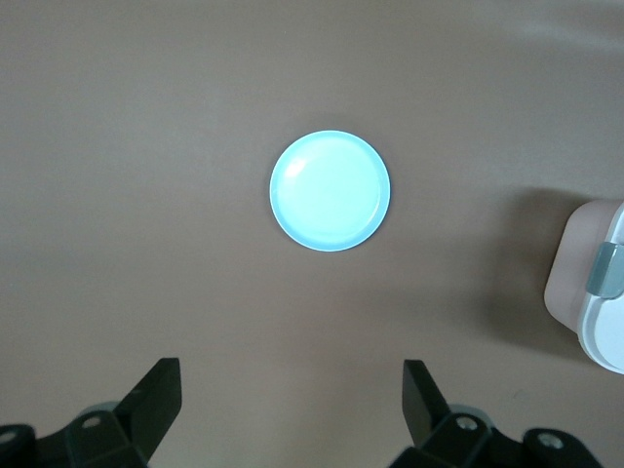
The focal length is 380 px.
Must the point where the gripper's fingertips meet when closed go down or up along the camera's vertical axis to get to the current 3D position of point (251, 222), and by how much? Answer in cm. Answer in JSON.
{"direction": "up", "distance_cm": 8.7}

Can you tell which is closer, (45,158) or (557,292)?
(557,292)

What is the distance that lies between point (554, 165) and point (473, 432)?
1.983 feet

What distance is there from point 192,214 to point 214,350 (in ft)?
0.76

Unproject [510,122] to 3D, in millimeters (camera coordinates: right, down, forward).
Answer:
(300, -178, 577)

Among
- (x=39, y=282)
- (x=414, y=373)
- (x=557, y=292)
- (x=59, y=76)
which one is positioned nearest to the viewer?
(x=414, y=373)

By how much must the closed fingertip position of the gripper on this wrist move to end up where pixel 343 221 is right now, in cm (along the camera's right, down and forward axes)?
(5.5, -8.8, 43.5)

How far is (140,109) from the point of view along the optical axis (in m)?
0.60

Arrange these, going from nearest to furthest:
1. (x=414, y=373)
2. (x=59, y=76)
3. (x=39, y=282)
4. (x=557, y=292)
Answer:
1. (x=414, y=373)
2. (x=557, y=292)
3. (x=59, y=76)
4. (x=39, y=282)

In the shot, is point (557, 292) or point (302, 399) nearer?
point (557, 292)

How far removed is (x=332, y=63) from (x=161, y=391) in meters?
0.56

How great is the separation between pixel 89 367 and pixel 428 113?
0.71m

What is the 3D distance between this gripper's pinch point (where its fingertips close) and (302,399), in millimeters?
526

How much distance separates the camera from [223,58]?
23.08 inches

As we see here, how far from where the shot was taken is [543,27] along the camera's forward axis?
559 mm

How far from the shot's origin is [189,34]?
584 mm

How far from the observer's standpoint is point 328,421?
0.65 m

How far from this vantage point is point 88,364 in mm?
656

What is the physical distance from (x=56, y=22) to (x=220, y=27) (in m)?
0.26

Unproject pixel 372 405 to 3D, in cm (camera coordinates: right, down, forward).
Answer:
(9.8, 28.4, 64.0)

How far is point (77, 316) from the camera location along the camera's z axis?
0.65 metres

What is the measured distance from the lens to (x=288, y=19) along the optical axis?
1.887 feet

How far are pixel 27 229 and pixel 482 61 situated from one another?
784 mm

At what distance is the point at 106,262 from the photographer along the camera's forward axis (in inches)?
24.93

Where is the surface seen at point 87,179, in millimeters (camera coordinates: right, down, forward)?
(-376, -96, 619)

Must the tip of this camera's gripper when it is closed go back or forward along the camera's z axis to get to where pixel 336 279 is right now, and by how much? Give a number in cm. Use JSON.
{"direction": "forward", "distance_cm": 45.4}

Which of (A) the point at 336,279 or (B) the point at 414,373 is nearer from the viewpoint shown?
(B) the point at 414,373
